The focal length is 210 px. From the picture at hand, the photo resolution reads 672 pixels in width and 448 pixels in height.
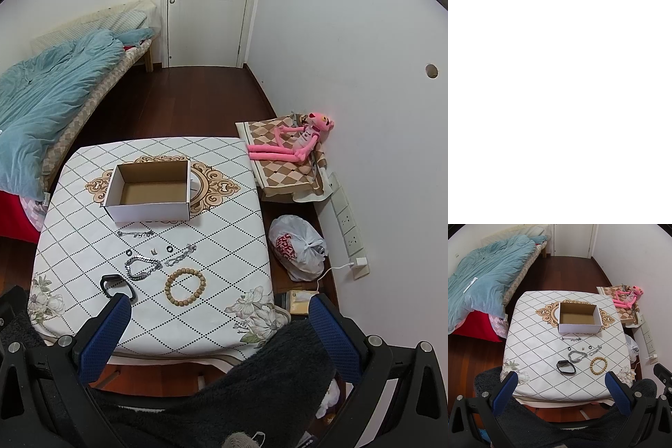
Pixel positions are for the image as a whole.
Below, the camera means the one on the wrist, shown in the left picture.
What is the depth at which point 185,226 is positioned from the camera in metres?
0.45

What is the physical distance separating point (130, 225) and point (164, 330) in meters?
0.24

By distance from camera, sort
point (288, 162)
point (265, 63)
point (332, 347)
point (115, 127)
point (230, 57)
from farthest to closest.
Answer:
1. point (230, 57)
2. point (265, 63)
3. point (115, 127)
4. point (288, 162)
5. point (332, 347)

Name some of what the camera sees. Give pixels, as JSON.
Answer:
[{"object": "band", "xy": [117, 284]}]

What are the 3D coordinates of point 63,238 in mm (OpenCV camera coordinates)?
(-385, 29, 405)

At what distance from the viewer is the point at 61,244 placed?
396 millimetres

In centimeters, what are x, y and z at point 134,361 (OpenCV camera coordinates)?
(-18.0, 27.6, 33.6)

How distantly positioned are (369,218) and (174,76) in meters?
2.16

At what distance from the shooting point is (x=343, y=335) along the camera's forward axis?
6.9 cm

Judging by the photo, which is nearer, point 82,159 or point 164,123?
point 82,159

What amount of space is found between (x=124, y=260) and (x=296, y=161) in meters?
0.81

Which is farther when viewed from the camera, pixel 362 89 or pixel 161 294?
pixel 362 89

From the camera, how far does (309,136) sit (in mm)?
810

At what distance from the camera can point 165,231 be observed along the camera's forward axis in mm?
444

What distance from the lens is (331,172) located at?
0.81 metres

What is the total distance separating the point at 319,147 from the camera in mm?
848

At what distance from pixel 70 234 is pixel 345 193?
2.982 ft

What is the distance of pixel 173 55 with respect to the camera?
5.824ft
